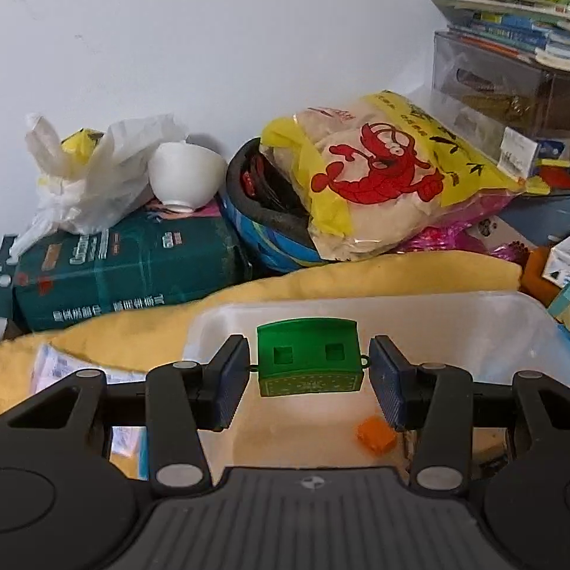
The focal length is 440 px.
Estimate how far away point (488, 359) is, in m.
0.349
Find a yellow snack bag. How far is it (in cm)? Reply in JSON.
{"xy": [380, 170], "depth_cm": 42.6}
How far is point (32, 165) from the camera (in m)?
0.522
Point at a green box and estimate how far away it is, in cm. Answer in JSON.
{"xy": [121, 270], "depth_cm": 43.6}
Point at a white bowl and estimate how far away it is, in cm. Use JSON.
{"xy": [185, 173], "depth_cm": 49.0}
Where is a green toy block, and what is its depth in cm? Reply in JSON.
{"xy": [309, 359], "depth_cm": 14.5}
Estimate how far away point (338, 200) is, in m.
0.416
